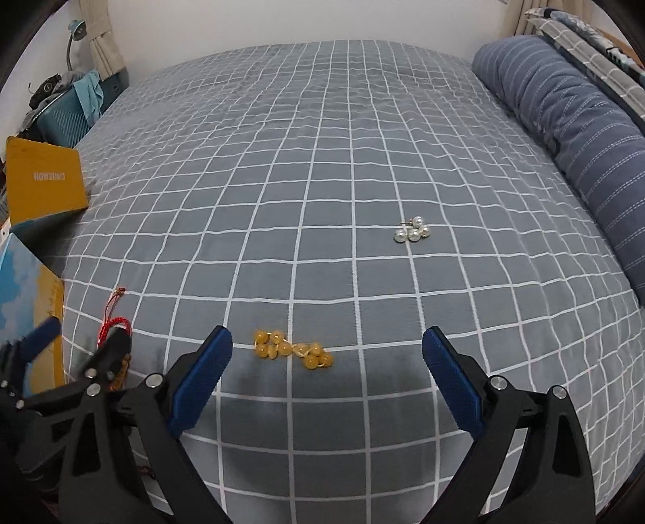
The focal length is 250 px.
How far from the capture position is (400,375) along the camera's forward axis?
0.512 feet

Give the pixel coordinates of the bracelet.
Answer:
(115,323)

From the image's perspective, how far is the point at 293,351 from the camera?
16.5 centimetres

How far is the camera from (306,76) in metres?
0.519

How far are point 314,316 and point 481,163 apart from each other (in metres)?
0.344

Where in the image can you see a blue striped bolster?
(581, 133)

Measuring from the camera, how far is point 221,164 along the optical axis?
11.92 inches

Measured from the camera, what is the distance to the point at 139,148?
375 mm

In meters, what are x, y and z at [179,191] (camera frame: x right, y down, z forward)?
(-0.194, -0.093, 0.272)

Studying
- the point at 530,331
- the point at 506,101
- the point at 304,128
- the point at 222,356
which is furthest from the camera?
the point at 506,101

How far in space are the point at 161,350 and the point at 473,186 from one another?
0.386 m

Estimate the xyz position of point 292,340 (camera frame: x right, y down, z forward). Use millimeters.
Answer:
(-27, 55, 171)

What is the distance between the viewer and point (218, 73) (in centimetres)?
56.1

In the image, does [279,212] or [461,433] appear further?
[279,212]

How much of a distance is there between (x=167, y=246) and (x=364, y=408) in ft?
0.776

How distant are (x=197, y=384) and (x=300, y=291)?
0.411ft

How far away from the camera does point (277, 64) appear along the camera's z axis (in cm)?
56.8

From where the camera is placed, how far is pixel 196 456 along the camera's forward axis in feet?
0.388

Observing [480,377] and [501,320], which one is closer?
[480,377]
